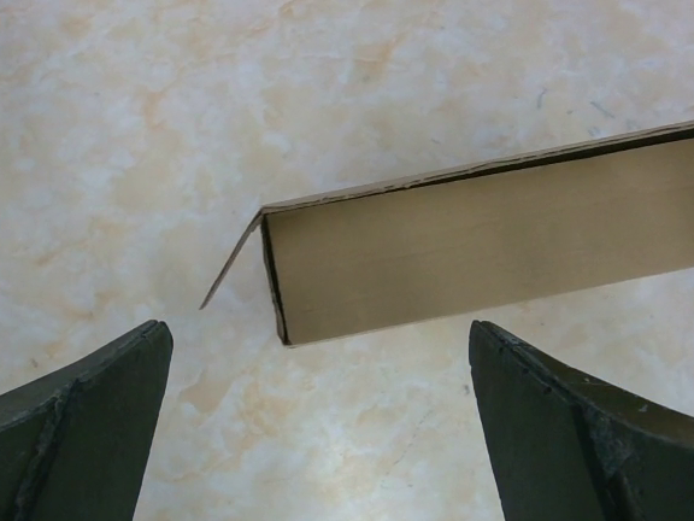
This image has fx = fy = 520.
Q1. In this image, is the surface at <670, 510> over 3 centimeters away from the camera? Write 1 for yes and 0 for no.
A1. 1

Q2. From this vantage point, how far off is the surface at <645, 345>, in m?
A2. 0.427 meters, roughly.

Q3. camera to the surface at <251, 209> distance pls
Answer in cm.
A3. The depth is 42.6 centimeters.

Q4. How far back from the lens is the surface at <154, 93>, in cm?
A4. Maybe 44.1 centimeters.

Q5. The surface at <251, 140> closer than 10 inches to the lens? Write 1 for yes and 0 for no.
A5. 0

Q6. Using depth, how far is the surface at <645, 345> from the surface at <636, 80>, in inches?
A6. Estimated: 9.3 inches.

